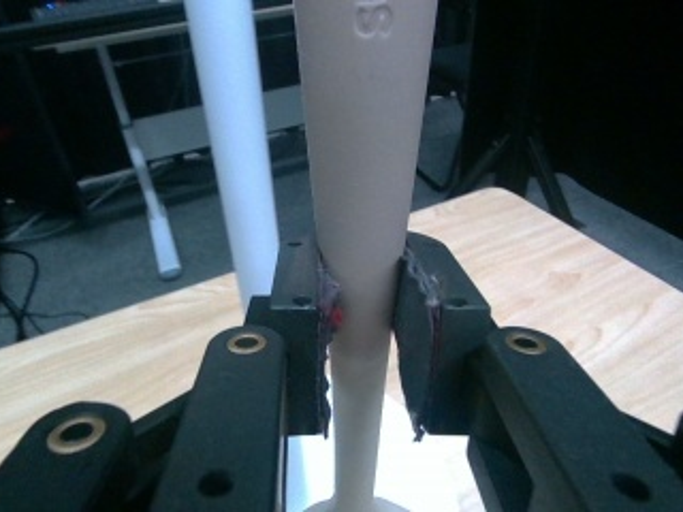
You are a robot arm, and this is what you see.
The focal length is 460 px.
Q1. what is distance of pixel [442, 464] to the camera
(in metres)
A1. 0.324 m

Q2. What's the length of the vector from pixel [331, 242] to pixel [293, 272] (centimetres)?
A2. 0.9 cm

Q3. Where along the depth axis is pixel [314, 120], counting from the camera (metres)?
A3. 0.075 m

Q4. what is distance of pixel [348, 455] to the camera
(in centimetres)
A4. 15.1 cm

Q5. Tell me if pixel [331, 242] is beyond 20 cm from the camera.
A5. no

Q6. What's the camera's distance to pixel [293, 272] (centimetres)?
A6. 8.7 cm

